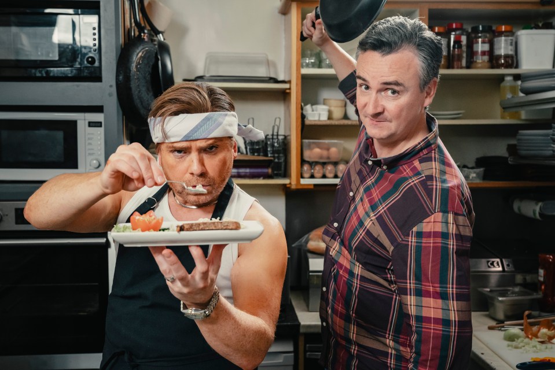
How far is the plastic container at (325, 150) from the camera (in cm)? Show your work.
Endpoints: (302, 150), (343, 151)
Physical span ≈ 24.8 cm
Span in the image = √((343 − 302)² + (151 − 150)²) = 41 px
Focal length ≈ 520 px
Distance from the camera = focal length × physical span / span in the image = 520 × 24.8 / 41 = 314.5 cm
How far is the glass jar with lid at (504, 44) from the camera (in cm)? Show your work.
Endpoints: (504, 24), (504, 68)
Physical span ≈ 26.7 cm
Span in the image = 68 − 24 = 44 px
Distance from the camera = focal length × physical span / span in the image = 520 × 26.7 / 44 = 315.5 cm
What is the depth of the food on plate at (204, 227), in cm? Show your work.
Endpoints: (176, 227), (240, 224)
Physical span ≈ 15.4 cm
Span in the image = √((240 − 176)² + (227 − 224)²) = 64 px
Distance from the camera = focal length × physical span / span in the image = 520 × 15.4 / 64 = 125.1 cm
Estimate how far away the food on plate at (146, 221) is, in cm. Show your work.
Endpoints: (129, 221), (163, 220)
Physical span ≈ 8.1 cm
Span in the image = √((163 − 129)² + (221 − 220)²) = 34 px
Distance from the camera = focal length × physical span / span in the image = 520 × 8.1 / 34 = 123.9 cm
